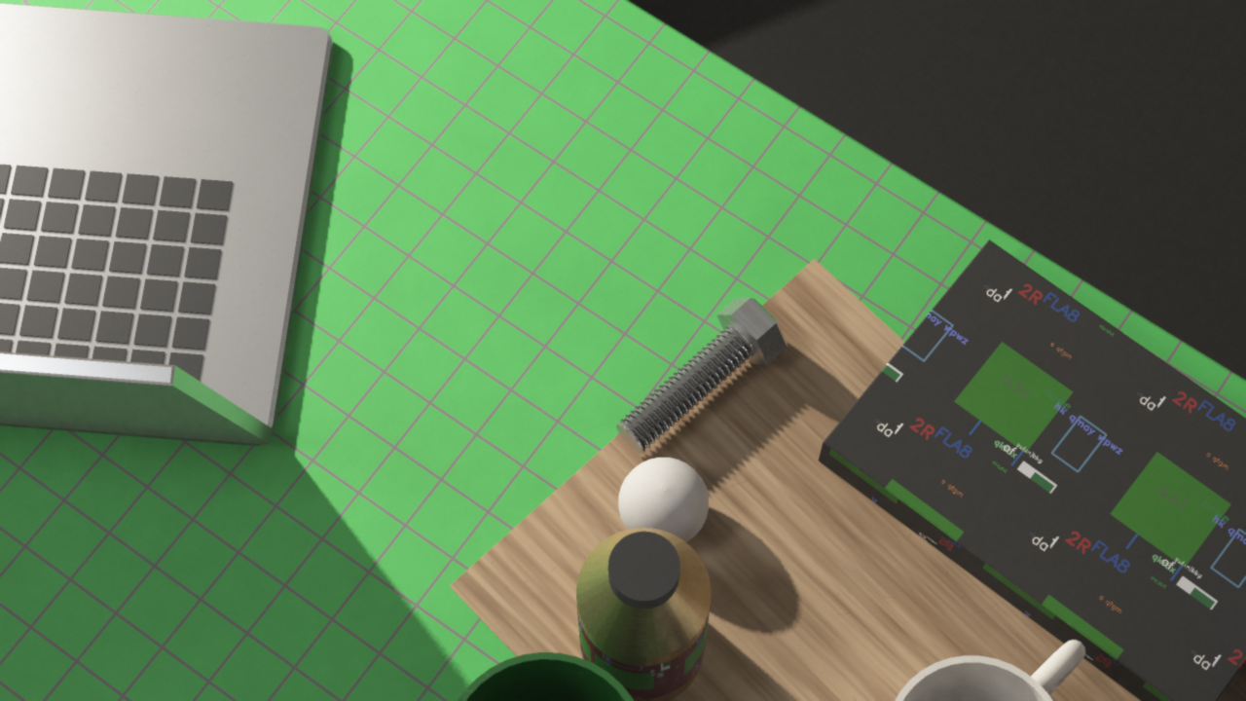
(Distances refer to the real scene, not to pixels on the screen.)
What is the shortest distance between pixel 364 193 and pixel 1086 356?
372mm

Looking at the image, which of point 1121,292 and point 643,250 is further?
point 1121,292

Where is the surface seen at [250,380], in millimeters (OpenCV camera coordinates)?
(-182, 15, 1067)

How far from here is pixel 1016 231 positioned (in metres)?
1.952

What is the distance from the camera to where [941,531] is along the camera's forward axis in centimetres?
102.0

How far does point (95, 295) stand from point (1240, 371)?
114.5cm

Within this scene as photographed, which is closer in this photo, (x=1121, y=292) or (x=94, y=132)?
(x=94, y=132)

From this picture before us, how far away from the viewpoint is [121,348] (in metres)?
1.074

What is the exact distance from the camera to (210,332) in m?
1.077

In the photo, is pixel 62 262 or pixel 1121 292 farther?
pixel 1121 292

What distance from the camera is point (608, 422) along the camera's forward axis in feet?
3.515

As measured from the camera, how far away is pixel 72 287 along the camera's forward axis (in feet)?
3.560

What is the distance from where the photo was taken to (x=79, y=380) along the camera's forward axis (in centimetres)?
86.0

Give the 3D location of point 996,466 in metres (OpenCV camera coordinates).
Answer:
(0.176, 0.055, 1.031)

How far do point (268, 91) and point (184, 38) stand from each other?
5.5cm

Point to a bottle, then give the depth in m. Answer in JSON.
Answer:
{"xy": [644, 611], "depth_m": 0.916}

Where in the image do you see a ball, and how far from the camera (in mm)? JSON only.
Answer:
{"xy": [664, 498], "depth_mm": 1011}

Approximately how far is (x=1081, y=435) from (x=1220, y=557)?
3.33 inches

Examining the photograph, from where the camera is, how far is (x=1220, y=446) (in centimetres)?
103.4
